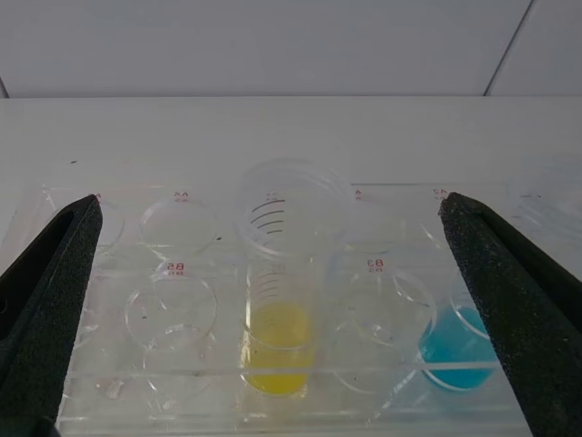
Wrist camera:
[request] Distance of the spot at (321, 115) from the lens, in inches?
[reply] approximately 13.8 in
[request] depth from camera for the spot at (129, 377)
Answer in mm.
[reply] approximately 193 mm
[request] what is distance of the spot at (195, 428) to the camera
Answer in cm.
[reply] approximately 18.6 cm
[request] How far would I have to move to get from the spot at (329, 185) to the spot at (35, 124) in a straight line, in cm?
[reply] approximately 22.8 cm
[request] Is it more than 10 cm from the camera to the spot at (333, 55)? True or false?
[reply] true
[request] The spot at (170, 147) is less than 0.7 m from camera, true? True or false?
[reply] true
